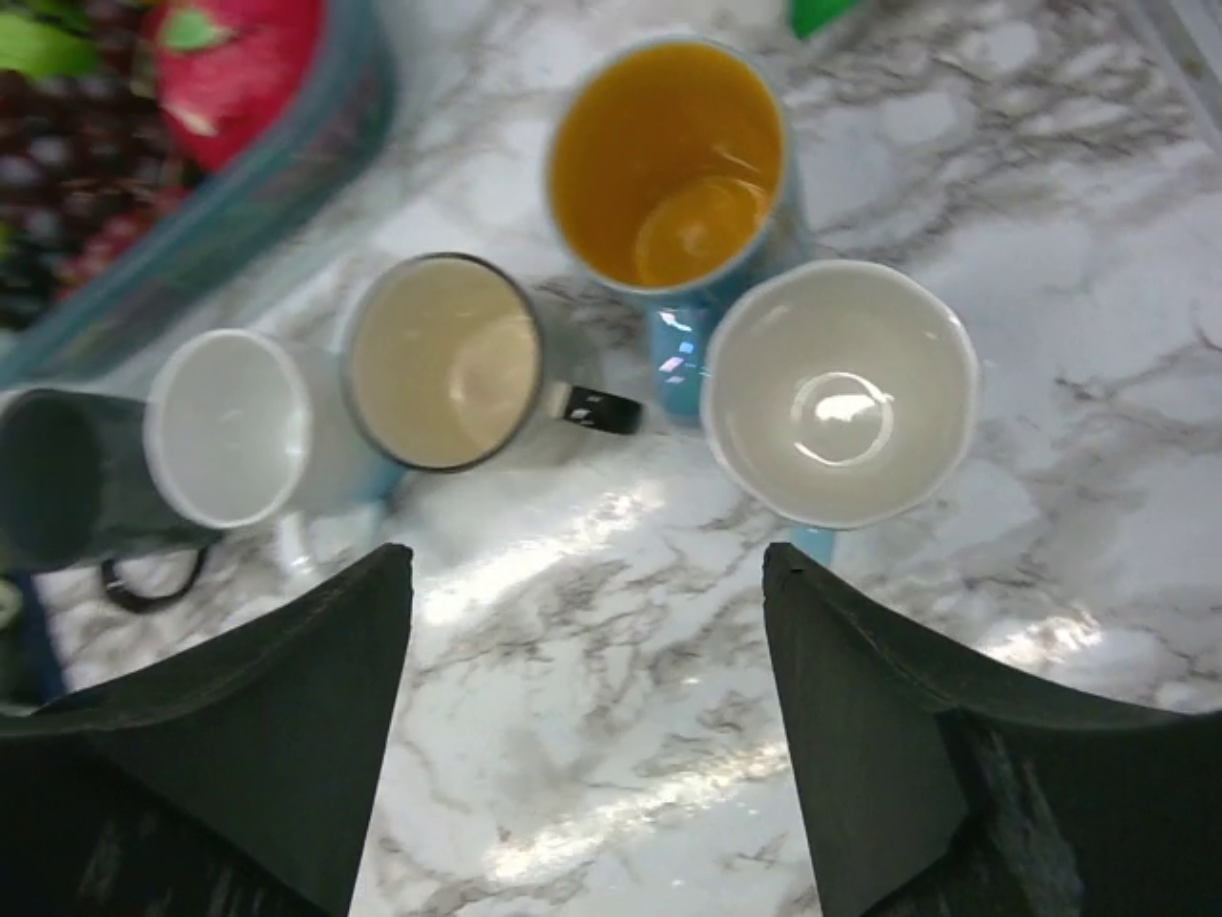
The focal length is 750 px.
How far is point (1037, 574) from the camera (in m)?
0.31
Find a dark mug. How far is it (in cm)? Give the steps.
Location: (83, 505)
Opposite edges: (109, 398), (109, 597)
Apparent span = 597 - 398 = 199 px
Physical span ≈ 9.7 cm
Distance from the camera = focal length × physical span / apparent span = 750 × 9.7 / 199 = 36.6 cm
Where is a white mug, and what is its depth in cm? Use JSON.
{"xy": [252, 438], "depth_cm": 38.6}
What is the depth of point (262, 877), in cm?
8.6
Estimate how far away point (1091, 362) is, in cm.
30.8
